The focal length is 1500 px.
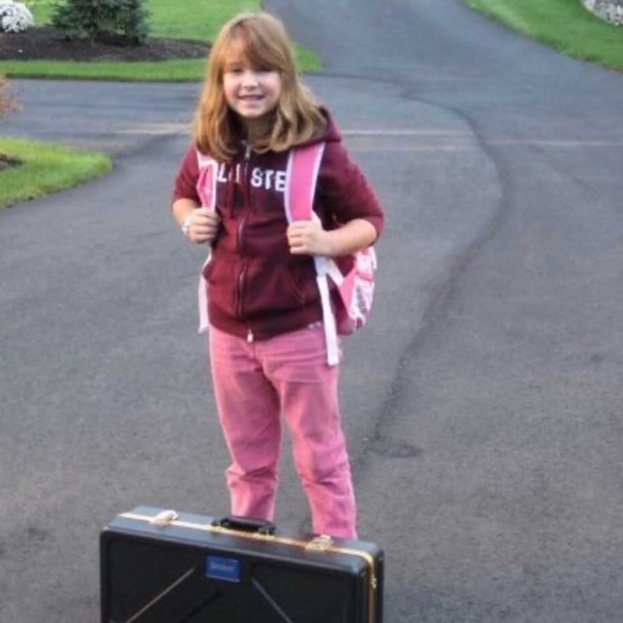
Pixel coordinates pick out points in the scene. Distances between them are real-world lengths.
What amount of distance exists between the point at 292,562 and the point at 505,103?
55.8ft

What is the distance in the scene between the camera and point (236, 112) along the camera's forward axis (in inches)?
159

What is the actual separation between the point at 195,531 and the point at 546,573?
49.6 inches

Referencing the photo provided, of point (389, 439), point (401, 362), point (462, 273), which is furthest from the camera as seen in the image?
point (462, 273)

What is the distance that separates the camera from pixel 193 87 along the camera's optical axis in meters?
22.7

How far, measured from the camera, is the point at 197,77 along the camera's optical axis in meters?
23.8

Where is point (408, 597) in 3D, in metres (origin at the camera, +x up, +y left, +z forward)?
(-0.85, -0.29, 4.47)

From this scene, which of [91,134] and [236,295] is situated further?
[91,134]

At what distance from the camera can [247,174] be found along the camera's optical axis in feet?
13.2

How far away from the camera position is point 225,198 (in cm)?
408

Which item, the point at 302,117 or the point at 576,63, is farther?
the point at 576,63

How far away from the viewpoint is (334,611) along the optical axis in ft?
12.5

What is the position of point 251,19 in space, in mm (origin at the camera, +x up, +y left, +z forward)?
(779, 160, 4006)

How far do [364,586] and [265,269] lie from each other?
0.89 metres

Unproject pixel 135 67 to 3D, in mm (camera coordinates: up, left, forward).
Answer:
(4047, 2913, 24919)

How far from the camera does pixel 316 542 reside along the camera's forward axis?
3903 mm

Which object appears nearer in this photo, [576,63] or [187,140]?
[187,140]

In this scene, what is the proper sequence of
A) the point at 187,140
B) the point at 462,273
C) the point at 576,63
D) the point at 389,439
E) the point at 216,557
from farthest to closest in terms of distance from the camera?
1. the point at 576,63
2. the point at 187,140
3. the point at 462,273
4. the point at 389,439
5. the point at 216,557

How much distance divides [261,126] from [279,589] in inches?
48.3

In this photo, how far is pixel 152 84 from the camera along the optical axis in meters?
23.0

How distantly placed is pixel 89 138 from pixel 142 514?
40.6ft

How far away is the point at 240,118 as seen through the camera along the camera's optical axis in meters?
4.08

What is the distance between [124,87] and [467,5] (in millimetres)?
16773
